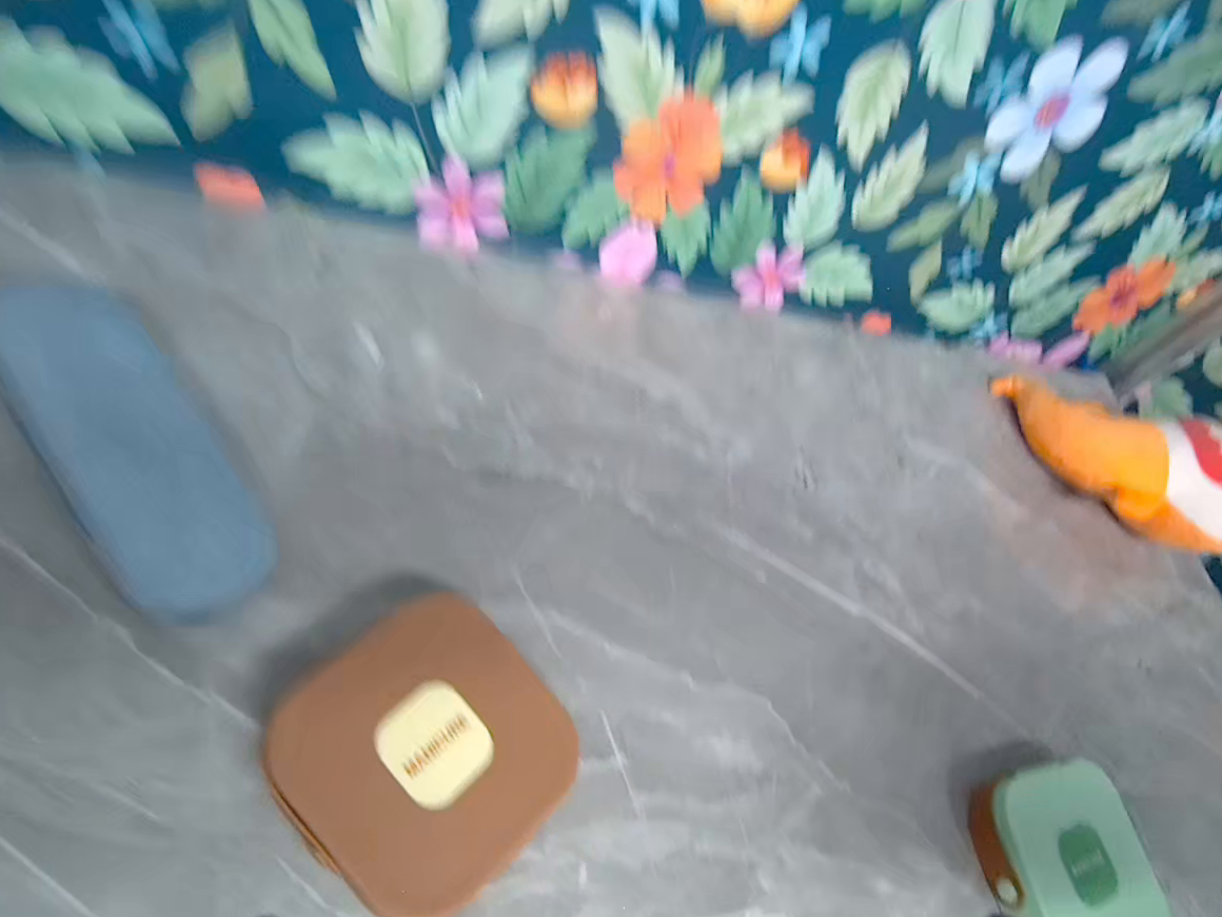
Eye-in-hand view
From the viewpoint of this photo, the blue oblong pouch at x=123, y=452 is 28.8 centimeters away.
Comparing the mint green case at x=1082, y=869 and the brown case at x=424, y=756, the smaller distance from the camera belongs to the brown case.
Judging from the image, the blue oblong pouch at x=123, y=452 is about 16.4 centimeters long.
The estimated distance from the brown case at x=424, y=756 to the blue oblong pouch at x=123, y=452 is 16.9 centimeters.
